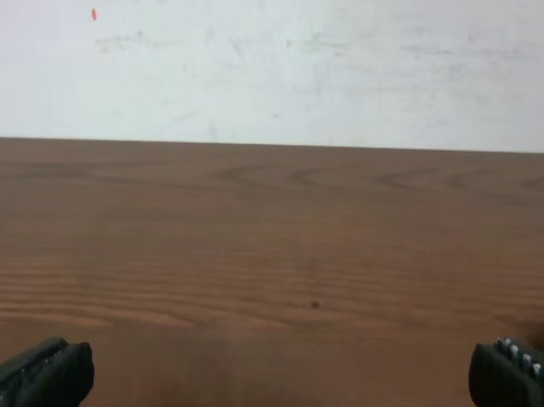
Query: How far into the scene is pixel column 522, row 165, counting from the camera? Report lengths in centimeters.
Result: ~59.9 centimeters
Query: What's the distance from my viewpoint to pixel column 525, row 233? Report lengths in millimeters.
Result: ~444 millimeters
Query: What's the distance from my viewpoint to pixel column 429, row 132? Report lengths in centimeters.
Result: ~62.0 centimeters
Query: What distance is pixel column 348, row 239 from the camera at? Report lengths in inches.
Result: ~16.7 inches
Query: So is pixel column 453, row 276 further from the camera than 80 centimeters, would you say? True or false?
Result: False
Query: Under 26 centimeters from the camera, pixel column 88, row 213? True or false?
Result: False
